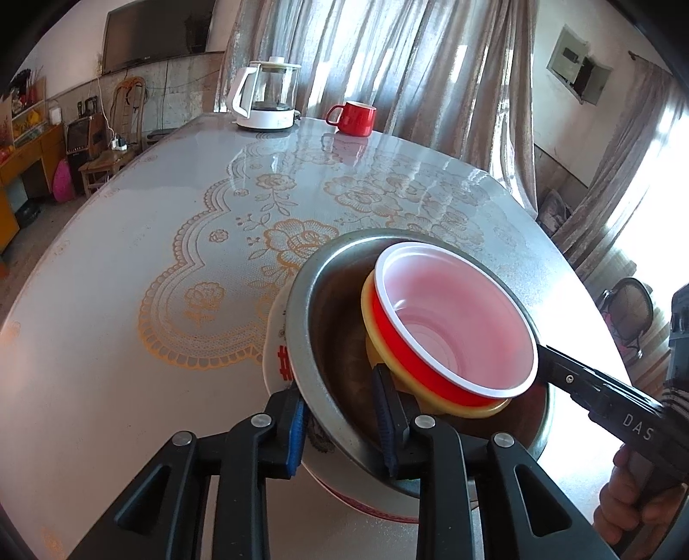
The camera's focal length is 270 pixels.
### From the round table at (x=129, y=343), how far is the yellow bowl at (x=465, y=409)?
8.5 in

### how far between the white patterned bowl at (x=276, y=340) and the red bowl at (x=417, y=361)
3.0 in

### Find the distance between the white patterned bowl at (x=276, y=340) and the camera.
5.5 in

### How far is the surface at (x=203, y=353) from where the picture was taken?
6.4 in

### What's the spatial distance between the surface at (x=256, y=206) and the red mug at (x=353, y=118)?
17.5 in

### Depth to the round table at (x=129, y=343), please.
5.8 in

